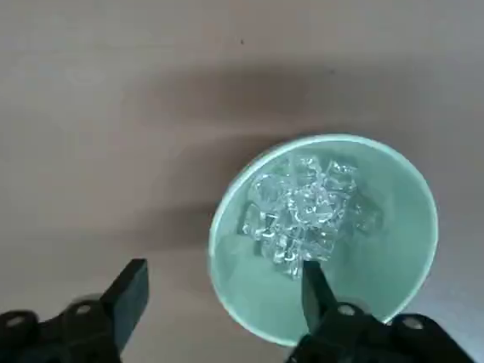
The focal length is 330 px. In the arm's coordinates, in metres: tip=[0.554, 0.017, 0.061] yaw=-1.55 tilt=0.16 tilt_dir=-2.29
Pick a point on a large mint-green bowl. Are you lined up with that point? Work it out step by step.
Large mint-green bowl: at (377, 273)
Where the gripper would land: (224, 248)
Error right in the picture ≈ 0.087 m
Error up in the picture ≈ -0.020 m
Picture right, in the arm's axes = (cos(yaw), sin(yaw)) = (cos(-1.55), sin(-1.55)) = (0.021, -1.000)
Picture up, in the arm's axes = (-sin(yaw), cos(yaw)) = (1.000, 0.021)
Move = error right × picture right + error up × picture up = 0.087 × (0.021, -1.000) + (-0.020) × (1.000, 0.021) = (-0.018, -0.087) m
Goal = tip + move = (0.554, 0.017) + (-0.018, -0.087) = (0.536, -0.070) m
Length of the move = √((-0.018)² + (-0.087)²) = 0.089 m
Lined up (within 0.02 m)? 0.089 ≥ 0.02, so no
